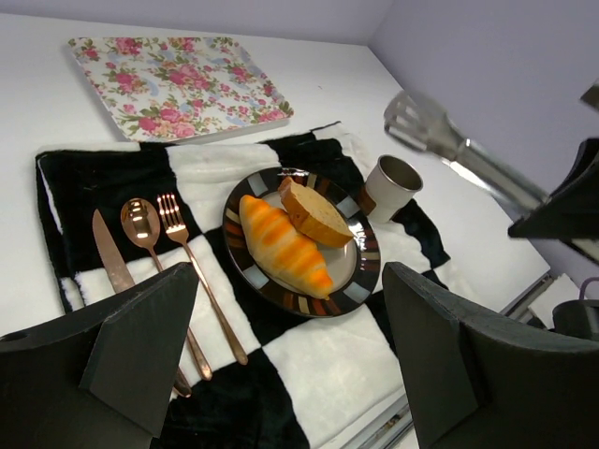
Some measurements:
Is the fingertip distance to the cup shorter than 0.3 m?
no
